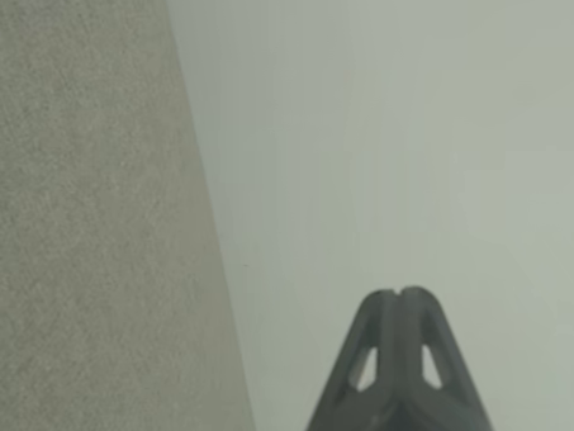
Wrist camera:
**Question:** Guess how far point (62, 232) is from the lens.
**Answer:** That's 0.249m.

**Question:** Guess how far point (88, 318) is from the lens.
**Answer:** That's 0.262m.

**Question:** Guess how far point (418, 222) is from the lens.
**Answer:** That's 0.646m.

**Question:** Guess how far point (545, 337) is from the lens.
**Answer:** That's 0.693m.

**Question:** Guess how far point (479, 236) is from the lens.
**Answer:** That's 0.641m.

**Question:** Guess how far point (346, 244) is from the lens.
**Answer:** That's 0.676m.

